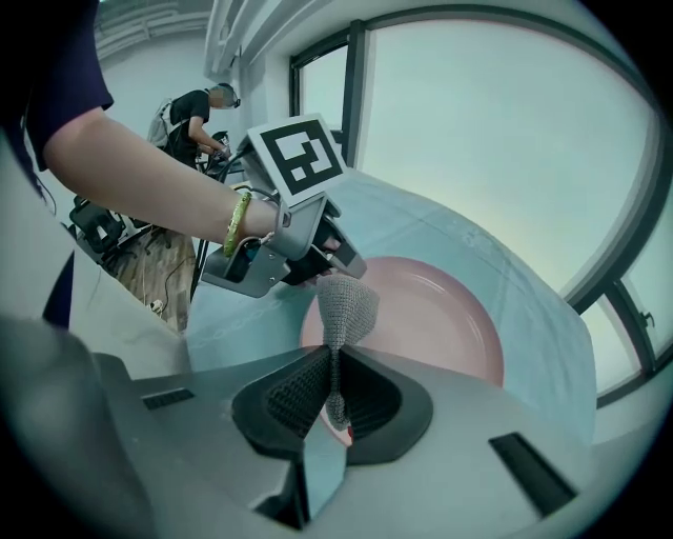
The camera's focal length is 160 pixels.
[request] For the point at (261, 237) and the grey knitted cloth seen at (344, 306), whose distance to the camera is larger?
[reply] the point at (261, 237)
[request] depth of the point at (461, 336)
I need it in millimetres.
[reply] 175 mm
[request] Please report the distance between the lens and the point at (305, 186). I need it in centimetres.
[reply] 10.8 cm
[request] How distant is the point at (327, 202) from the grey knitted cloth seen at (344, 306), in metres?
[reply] 0.084 m
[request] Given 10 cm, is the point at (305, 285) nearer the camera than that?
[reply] no
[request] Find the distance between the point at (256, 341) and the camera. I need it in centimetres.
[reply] 17.0 cm
